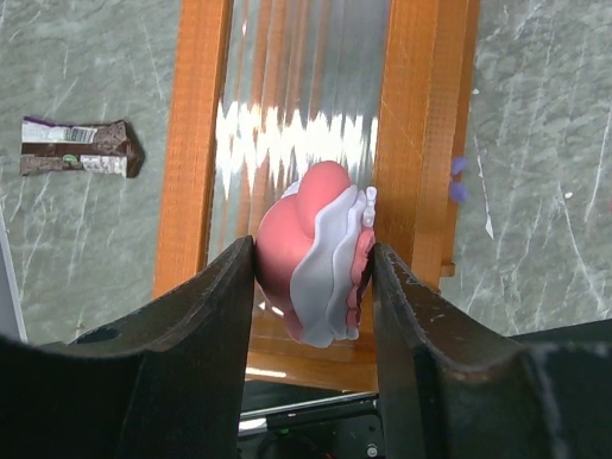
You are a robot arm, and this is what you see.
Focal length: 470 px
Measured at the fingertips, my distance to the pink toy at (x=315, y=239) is 0.8 inches.
